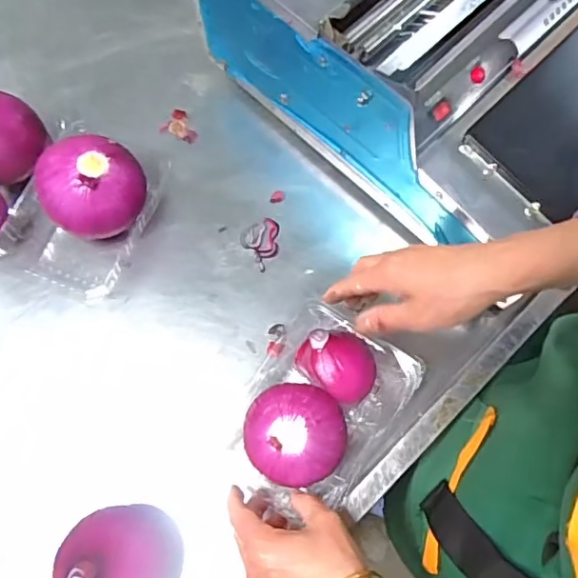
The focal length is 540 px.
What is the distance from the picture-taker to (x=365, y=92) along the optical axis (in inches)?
17.99

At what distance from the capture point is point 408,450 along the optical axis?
1.513ft

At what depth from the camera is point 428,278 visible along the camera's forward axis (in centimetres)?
38.8

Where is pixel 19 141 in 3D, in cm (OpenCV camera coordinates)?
(-26.3, -14.4, 53.7)

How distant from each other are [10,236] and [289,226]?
28.6 centimetres

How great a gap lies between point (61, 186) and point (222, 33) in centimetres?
22.5

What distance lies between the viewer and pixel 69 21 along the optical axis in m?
0.677

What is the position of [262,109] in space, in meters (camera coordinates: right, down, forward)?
(-0.030, -0.202, 0.621)

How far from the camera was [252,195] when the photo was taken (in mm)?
586

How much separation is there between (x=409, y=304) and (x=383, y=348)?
4.08 inches

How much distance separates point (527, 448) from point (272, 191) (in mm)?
363

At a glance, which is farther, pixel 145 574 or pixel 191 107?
pixel 191 107

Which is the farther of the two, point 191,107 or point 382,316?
point 191,107

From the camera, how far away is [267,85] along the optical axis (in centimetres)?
56.7

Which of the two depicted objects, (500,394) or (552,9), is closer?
(500,394)

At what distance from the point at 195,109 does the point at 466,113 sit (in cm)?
30.5

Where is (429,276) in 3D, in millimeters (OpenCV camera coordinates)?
(101, -9, 388)

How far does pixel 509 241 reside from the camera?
0.374m

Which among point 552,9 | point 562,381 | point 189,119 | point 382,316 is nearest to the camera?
point 562,381

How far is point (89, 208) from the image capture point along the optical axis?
509 mm

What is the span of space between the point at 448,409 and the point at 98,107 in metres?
0.498

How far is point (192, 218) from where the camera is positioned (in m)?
0.579

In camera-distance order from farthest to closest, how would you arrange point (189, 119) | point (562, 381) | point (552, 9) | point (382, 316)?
point (189, 119) > point (552, 9) > point (382, 316) > point (562, 381)
